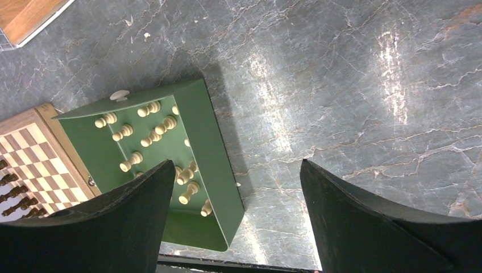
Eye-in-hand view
1. Of the pale round disc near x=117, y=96 and the green tray near x=191, y=230, which is closer to the fingertips on the gripper? Return JSON.
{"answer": "pale round disc"}
2. Which object is closer to the gripper's fingertips, the board near x=37, y=152 or the pale pawn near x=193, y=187? Return JSON.
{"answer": "pale pawn"}
